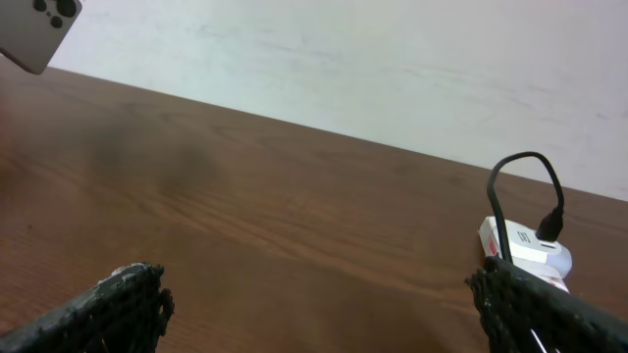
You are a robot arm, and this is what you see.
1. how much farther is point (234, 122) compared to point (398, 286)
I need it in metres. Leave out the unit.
0.310
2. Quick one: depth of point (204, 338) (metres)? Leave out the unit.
0.254
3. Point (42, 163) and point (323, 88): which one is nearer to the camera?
point (42, 163)
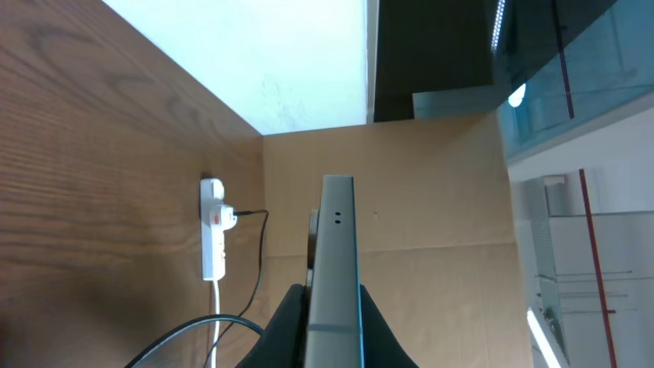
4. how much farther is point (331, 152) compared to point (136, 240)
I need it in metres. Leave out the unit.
0.613
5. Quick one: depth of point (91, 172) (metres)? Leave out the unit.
0.411
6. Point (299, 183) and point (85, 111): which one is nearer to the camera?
point (85, 111)
